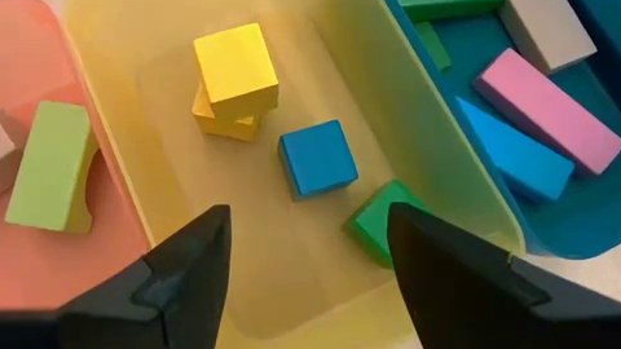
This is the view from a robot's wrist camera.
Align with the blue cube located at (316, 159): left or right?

right

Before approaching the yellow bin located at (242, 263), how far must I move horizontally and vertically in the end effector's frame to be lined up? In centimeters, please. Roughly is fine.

left: 2 cm / down: 7 cm

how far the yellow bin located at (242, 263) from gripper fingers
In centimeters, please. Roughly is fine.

11 cm

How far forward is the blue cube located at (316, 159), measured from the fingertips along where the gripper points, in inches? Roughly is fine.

3 in

